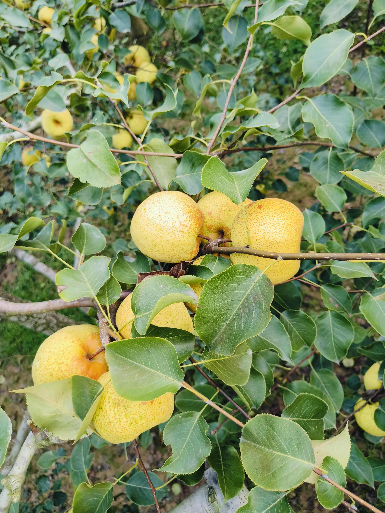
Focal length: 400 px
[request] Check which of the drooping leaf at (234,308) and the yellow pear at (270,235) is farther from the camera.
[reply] The yellow pear.
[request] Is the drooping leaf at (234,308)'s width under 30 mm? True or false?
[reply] False.
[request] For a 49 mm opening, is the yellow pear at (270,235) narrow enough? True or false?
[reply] False.
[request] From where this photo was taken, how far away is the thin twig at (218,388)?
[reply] Approximately 424 mm.
